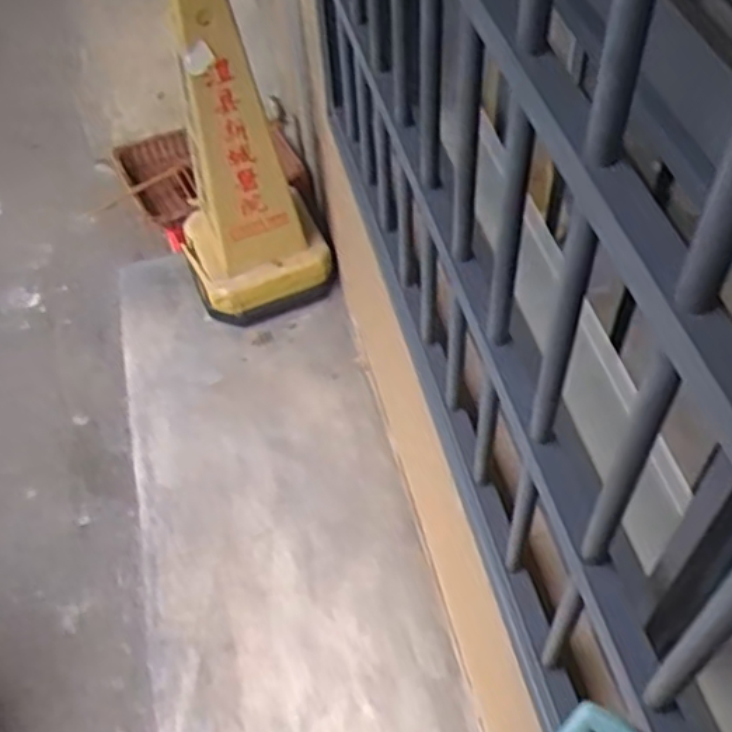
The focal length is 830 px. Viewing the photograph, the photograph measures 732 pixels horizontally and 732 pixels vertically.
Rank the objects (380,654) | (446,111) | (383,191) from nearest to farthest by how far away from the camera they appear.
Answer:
(446,111), (383,191), (380,654)

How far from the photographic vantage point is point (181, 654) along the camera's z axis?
1.512m

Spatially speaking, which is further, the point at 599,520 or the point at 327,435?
the point at 327,435

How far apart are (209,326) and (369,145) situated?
81.3 cm

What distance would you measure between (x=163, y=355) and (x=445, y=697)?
943mm

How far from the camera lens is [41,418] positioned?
1966 millimetres

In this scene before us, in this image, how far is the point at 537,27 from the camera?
0.474 metres

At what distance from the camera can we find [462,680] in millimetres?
1449

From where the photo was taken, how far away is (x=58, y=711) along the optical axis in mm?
1611

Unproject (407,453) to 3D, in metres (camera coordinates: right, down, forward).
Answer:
(0.082, 0.172, 1.641)

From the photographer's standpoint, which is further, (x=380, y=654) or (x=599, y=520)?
(x=380, y=654)

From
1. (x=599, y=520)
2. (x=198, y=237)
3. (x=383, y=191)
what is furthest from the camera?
(x=198, y=237)

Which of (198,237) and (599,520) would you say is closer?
(599,520)

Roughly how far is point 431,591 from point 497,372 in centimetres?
82.8

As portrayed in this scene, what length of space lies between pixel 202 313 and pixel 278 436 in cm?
36.3

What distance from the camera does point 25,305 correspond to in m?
2.243

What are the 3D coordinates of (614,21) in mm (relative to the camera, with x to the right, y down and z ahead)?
(112, -155, 363)

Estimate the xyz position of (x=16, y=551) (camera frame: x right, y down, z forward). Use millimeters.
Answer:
(-730, 387, 1789)

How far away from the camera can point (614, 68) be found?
383 mm

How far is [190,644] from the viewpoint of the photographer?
1510 mm

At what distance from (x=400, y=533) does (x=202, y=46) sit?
0.935 meters

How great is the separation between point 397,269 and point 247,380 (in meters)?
0.781

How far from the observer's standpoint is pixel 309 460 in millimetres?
1760
